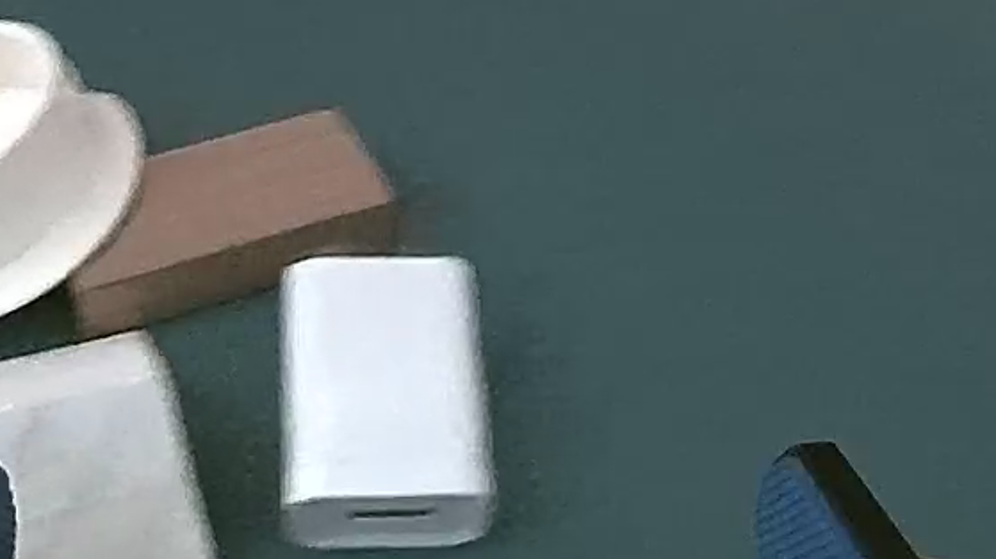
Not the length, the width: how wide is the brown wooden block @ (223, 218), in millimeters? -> It measures about 30 mm.
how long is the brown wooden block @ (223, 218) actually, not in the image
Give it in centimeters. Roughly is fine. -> My estimate is 5 cm.
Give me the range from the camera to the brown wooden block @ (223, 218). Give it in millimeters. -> Looks like 192 mm.
